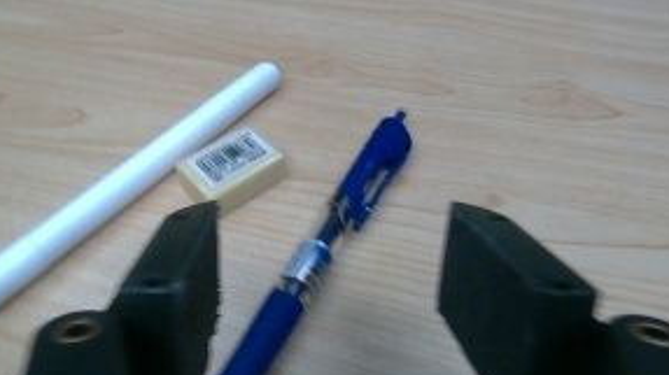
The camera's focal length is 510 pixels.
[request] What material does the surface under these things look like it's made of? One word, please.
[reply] Wood
[request] Measure the wooden table at (546, 71) to the blue click pen at (325, 262), straight line. Give it in millimetres. Number only.
[reply] 150
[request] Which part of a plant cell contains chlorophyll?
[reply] The chloroplast
[request] Quick check: width of the small yellowish eraser at (231, 161)? Give it in millimetres. Number only.
[reply] 24
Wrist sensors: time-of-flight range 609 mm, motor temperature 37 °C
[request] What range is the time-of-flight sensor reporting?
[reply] 609 mm
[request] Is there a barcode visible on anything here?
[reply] Yes, there is a barcode on a label.
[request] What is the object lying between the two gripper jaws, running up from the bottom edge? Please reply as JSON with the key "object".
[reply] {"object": "pen"}
[request] Please tell me how long the small yellowish eraser at (231, 161) is. Give it in millimetres. Number only.
[reply] 34
[request] Determine whether the wooden table at (546, 71) or the blue click pen at (325, 262) is closer to the camera.
[reply] blue click pen
